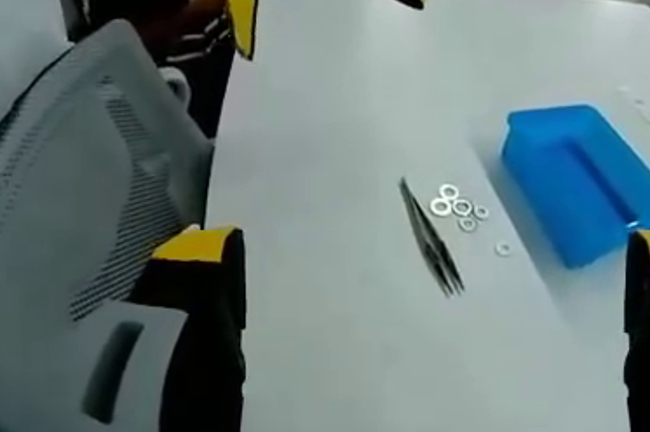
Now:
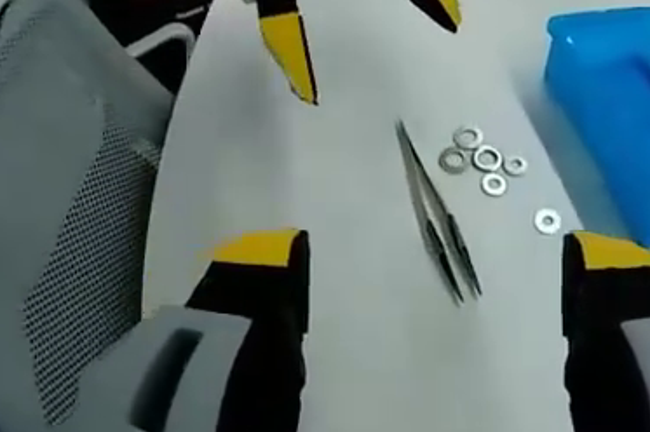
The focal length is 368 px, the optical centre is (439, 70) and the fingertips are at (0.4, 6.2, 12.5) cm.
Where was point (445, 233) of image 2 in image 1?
[439, 252]
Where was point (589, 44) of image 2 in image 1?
[537, 131]
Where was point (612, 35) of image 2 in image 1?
[553, 125]
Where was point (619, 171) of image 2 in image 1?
[552, 218]
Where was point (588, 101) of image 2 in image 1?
[533, 171]
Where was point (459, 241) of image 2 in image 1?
[448, 258]
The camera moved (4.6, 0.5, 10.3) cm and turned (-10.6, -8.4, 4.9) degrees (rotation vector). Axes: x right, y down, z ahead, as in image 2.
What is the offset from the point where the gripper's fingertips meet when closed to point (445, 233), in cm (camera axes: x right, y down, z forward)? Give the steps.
Match in image 1: (439, 252)
Lens distortion: too large to triangulate
Depth ≈ 18.6 cm
Right of the camera ≈ 0.3 cm
Down from the camera ≈ 8.8 cm
Offset = (right, down, depth) - fingertips = (0.3, 8.8, 18.6) - (0.4, 6.2, 12.5) = (-0.1, 2.6, 6.1) cm
Is that point where the fingertips would close? no
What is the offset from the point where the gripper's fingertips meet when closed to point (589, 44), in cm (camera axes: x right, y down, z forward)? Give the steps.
Match in image 1: (537, 131)
Lens distortion: small
With the camera's turn undone = (537, 131) rotated by (10.6, 8.4, -4.9) degrees = (598, 52)
Parallax in x = 598 - 589 = 9 px, too small to triangulate
Depth ≈ 26.9 cm
Right of the camera ≈ 11.7 cm
Down from the camera ≈ -2.0 cm
Offset = (right, down, depth) - fingertips = (11.7, -2.0, 26.9) - (0.4, 6.2, 12.5) = (11.3, -8.2, 14.4) cm
Is that point where the fingertips would close? no
